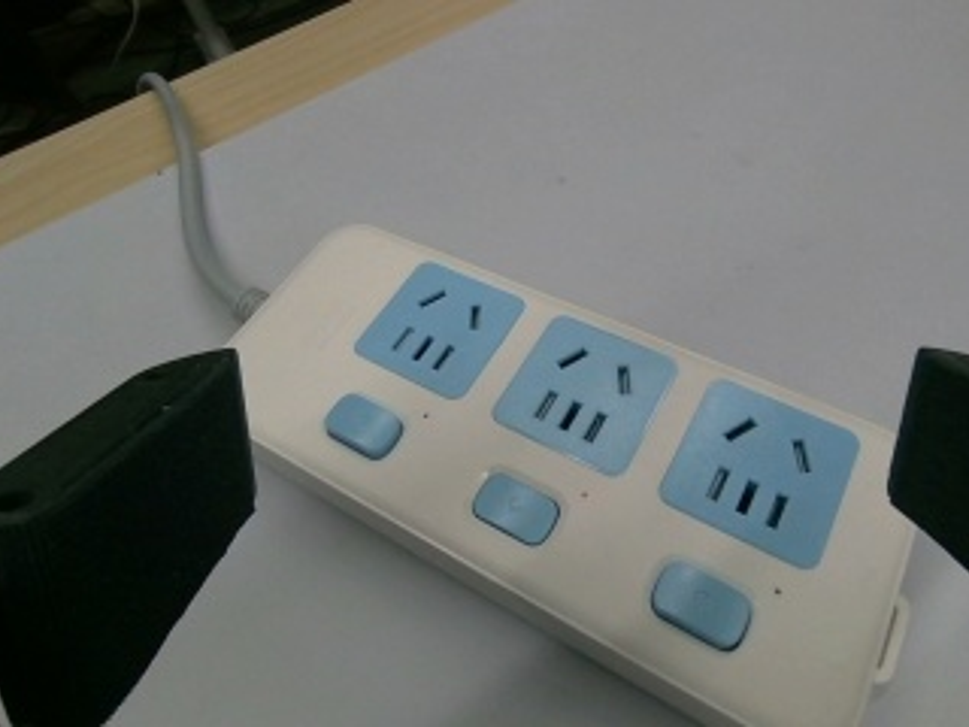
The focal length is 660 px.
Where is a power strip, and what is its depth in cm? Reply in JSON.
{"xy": [634, 489], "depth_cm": 14.1}
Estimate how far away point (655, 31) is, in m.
0.28
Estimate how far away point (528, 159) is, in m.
0.24
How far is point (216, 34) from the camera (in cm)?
143.7
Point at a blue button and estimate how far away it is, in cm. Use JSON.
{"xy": [701, 604], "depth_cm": 12.5}
